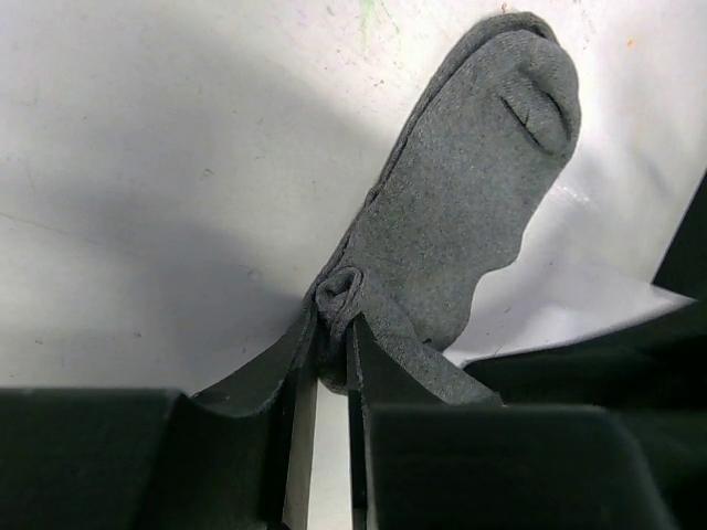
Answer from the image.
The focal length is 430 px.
Depth-wise, along the approach, the grey sock seen at [464, 211] lies in front of the fingers by 5 centimeters.
Compared with the fingertips, the grey sock seen at [464, 211] sits off to the side by 5 centimeters to the right.
